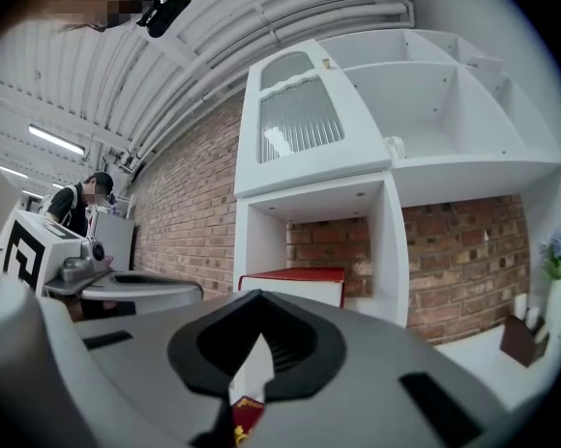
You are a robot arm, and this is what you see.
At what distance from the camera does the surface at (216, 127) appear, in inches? 39.4 inches.
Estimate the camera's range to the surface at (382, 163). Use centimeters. The depth is 19.1 centimeters.
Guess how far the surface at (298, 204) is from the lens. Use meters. 0.302 meters from the camera.
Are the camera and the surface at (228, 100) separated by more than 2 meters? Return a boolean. False
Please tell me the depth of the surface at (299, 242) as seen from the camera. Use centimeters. The depth is 54.9 centimeters.
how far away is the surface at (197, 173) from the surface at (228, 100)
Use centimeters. Just about 78.3 centimeters.
